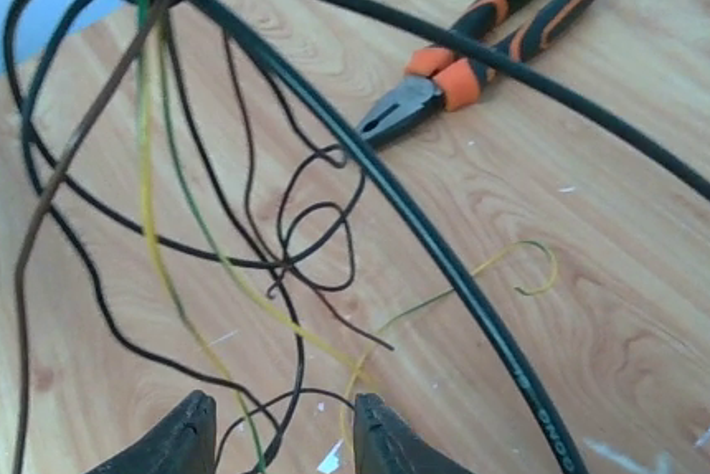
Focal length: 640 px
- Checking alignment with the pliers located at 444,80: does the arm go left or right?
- right
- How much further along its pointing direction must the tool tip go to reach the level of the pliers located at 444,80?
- 10.9 inches
